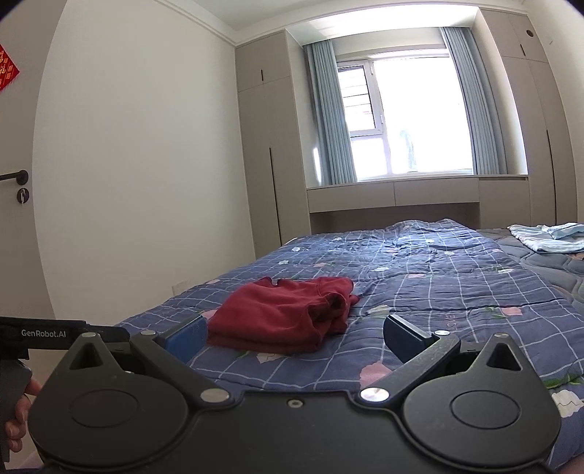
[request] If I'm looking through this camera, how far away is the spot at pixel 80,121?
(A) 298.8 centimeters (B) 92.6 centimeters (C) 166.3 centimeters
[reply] (B) 92.6 centimeters
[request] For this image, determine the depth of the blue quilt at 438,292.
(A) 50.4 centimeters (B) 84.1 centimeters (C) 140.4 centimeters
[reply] (A) 50.4 centimeters
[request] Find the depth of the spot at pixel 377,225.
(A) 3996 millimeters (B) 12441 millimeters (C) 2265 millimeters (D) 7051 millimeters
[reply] (C) 2265 millimeters
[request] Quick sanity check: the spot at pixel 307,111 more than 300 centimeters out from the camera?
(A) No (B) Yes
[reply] (A) No
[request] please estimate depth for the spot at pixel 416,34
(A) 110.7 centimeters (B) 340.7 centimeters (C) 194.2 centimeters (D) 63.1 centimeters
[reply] (C) 194.2 centimeters
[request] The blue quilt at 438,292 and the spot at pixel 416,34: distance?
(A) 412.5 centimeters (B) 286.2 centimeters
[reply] (B) 286.2 centimeters
